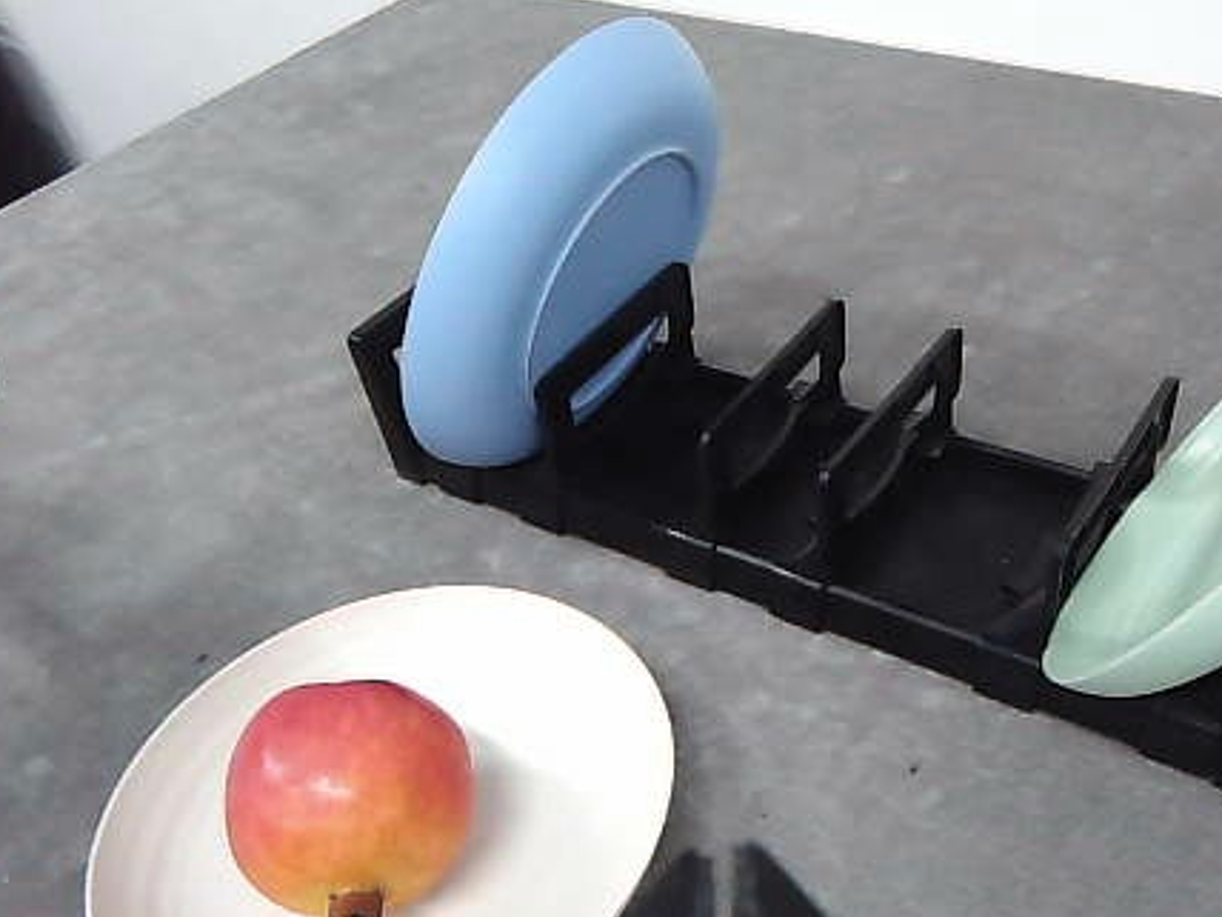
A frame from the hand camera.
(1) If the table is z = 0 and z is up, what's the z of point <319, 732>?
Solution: about 7.3 centimeters
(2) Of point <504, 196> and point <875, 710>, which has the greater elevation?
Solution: point <504, 196>
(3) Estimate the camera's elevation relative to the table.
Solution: about 37.2 centimeters
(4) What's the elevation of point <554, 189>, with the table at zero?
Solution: about 15.8 centimeters
